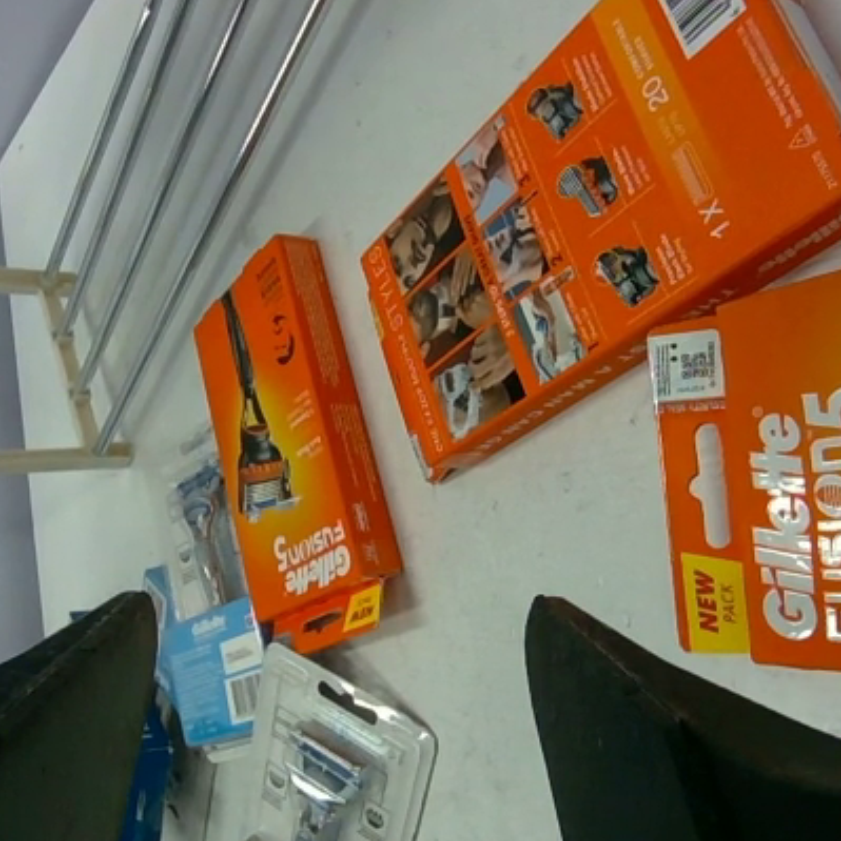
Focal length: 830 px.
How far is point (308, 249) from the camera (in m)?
0.41
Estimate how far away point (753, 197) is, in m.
0.22
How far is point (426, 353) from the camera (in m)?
0.32
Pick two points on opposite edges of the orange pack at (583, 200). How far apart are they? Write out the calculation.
True size: about 17.5 cm
Endpoints: (378, 327), (823, 53)
Size in pixels = sqrt((823 - 378)^2 + (327 - 53)^2) = 523 px
